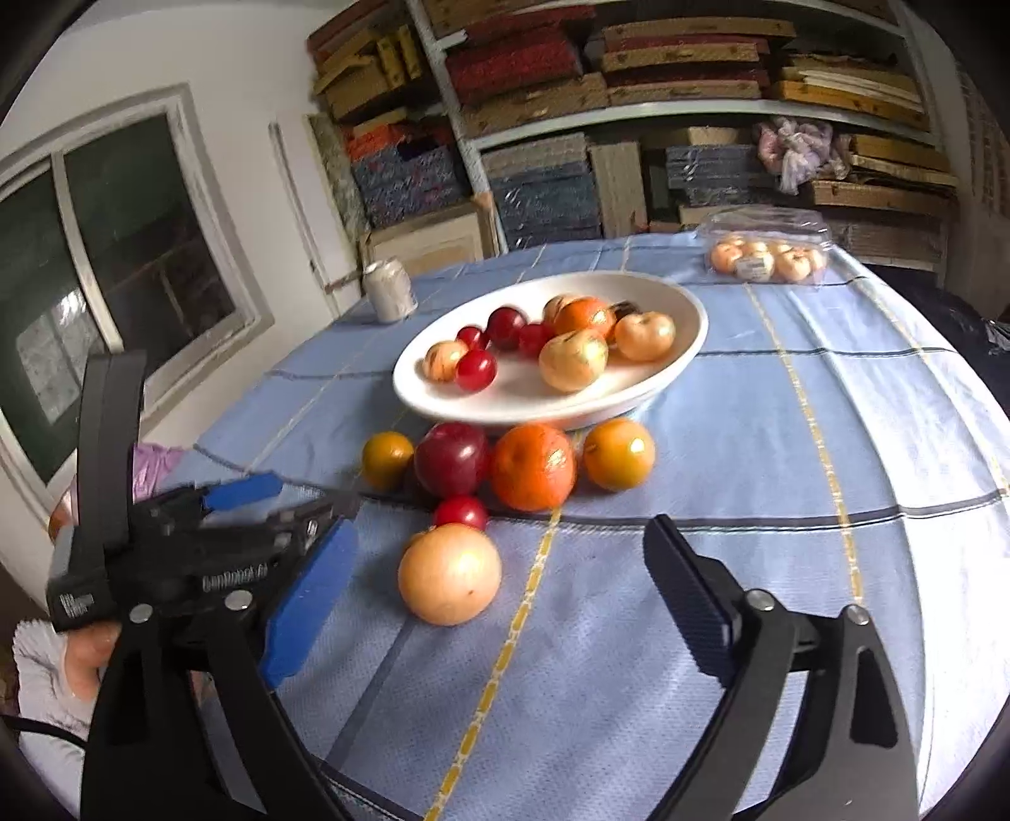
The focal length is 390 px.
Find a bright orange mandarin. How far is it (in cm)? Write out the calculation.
Position in the image: (534, 457)
Endpoints: (533, 423), (533, 511)
Apparent size = 511 - 423 = 88 px
Real size ≈ 4.4 cm
Depth = focal length * real size / apparent size = 390 * 4.4 / 88 = 19.5 cm
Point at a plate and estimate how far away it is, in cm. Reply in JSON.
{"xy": [517, 397], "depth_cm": 28.3}
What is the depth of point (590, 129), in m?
1.097
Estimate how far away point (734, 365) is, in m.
0.254
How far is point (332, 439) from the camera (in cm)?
33.0
